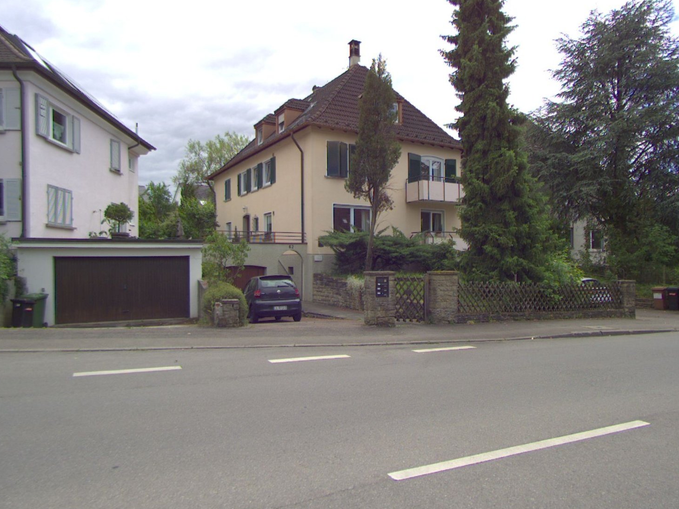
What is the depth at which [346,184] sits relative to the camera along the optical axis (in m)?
18.3

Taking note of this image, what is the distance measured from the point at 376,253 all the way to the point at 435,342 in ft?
39.6

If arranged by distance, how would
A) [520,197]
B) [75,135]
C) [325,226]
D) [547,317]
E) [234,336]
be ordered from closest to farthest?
[234,336] → [547,317] → [520,197] → [75,135] → [325,226]

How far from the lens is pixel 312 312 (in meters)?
16.4

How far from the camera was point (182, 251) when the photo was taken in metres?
15.8

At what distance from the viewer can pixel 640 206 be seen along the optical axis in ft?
81.9

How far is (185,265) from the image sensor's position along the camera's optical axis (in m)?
16.0

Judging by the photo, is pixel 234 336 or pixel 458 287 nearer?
pixel 234 336

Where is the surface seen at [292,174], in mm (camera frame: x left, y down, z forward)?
(2287, -3725, 22212)

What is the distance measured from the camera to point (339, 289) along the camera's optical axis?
18.4 meters

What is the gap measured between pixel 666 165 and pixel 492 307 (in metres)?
15.9

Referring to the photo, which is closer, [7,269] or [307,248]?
[7,269]

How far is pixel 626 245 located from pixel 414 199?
10410 millimetres

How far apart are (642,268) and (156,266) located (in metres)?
21.5

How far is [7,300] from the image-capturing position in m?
13.2

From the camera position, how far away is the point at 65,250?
1443 cm

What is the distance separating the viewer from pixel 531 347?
8.97m

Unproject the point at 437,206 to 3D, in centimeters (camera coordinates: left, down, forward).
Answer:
(-535, -252, 2506)

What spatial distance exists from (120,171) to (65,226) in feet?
19.1

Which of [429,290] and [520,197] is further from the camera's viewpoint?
[520,197]

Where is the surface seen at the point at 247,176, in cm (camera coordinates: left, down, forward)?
(547, -446, 2706)

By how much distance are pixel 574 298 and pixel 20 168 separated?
1793cm

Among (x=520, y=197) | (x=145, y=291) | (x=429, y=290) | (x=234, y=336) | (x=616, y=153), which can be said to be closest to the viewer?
(x=234, y=336)
